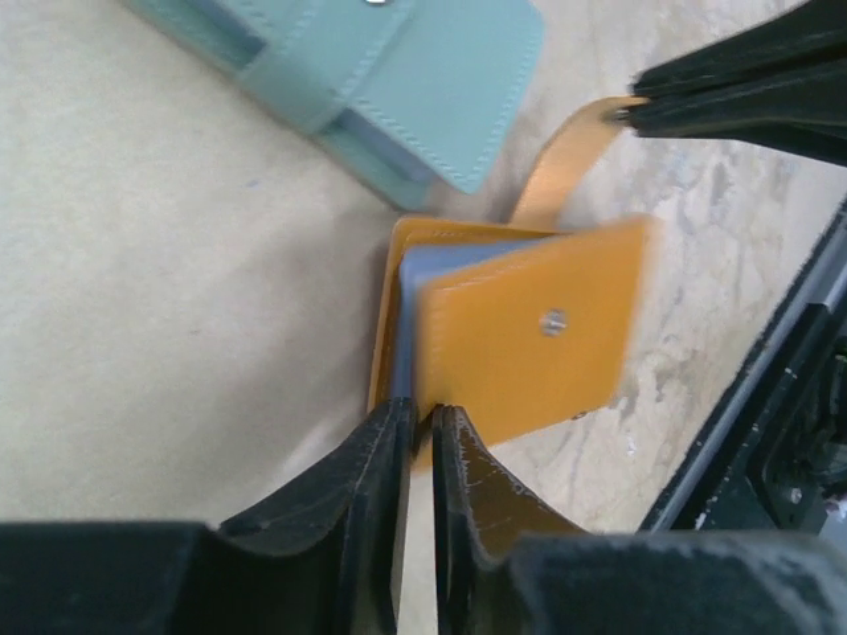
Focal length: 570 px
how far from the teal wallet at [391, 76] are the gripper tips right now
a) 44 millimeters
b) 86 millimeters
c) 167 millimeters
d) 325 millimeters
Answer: b
